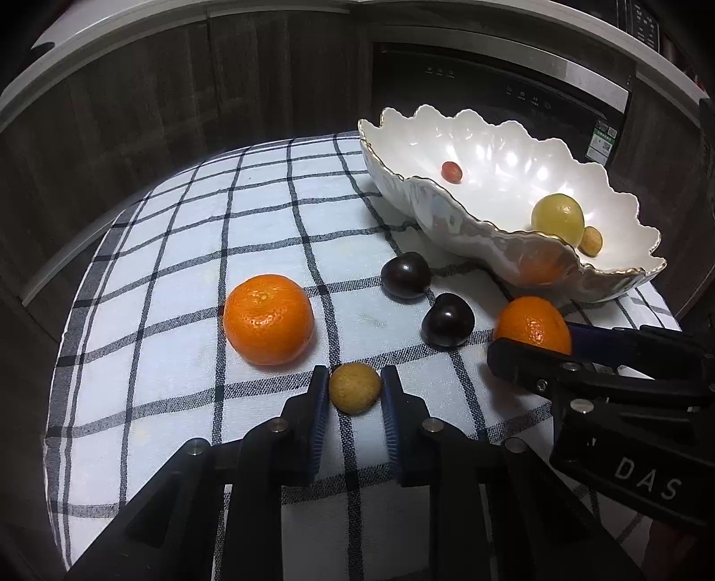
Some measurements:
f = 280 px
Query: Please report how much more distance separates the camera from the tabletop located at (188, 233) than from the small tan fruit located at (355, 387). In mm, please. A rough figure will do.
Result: 91
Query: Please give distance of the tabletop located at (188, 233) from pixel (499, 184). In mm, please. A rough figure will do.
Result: 317
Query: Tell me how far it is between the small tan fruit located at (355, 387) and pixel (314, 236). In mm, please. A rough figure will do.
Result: 124
